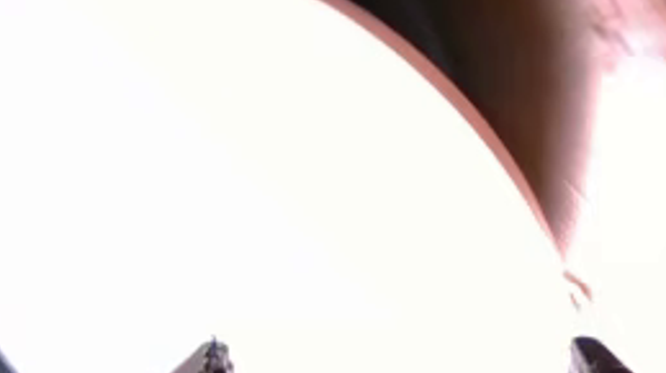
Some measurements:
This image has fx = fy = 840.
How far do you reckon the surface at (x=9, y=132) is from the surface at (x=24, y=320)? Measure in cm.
approx. 7 cm

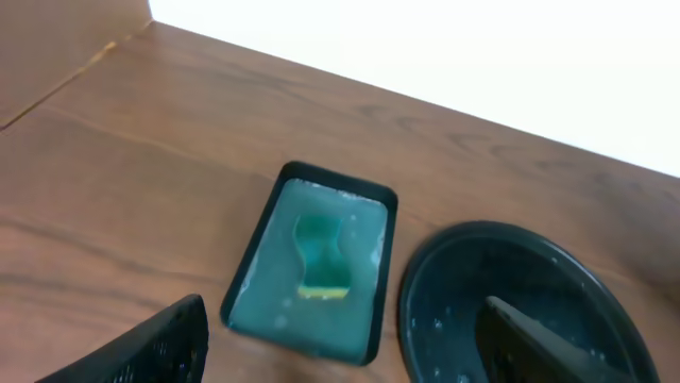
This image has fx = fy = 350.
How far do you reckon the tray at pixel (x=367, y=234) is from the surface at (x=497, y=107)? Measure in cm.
approx. 45 cm

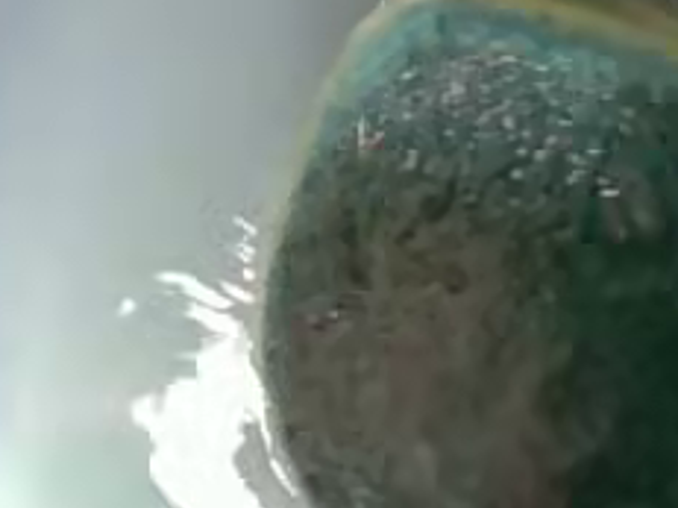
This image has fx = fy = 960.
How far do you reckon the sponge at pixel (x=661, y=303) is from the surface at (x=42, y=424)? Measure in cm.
approx. 7 cm

